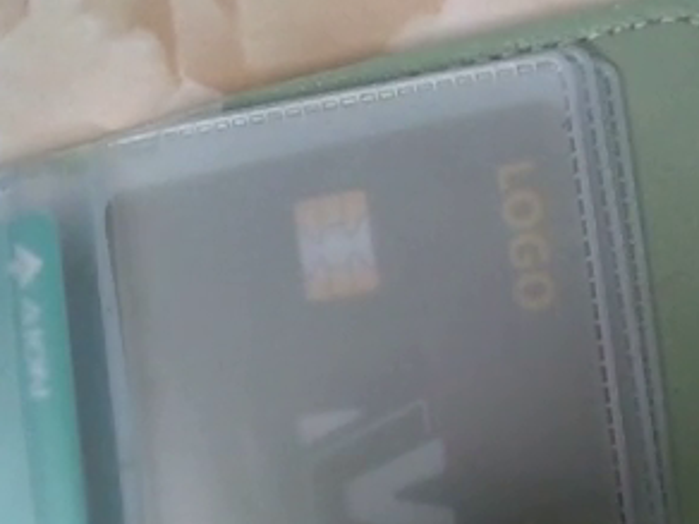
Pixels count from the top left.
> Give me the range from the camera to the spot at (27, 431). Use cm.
11.9 cm
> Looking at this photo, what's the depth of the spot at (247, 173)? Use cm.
11.1 cm
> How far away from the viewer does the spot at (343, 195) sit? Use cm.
10.6 cm
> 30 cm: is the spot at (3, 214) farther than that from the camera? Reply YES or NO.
NO
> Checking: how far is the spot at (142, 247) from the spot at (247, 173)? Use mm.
16 mm
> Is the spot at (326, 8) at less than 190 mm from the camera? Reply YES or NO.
YES
